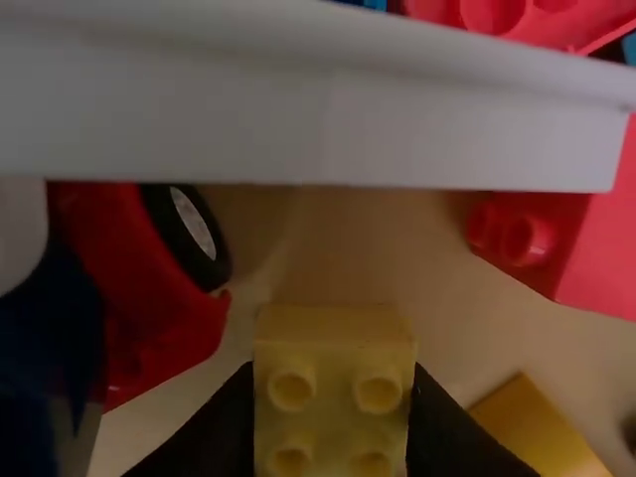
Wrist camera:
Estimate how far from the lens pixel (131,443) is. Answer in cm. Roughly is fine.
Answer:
10 cm.
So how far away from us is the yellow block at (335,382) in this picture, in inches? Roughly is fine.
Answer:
3 in.
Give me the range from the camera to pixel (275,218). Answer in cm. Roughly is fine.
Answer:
9 cm.
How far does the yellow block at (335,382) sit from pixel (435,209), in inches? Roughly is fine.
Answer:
2 in.
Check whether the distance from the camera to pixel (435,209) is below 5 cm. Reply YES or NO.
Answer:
NO.
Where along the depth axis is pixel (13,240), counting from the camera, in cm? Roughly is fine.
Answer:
5 cm.
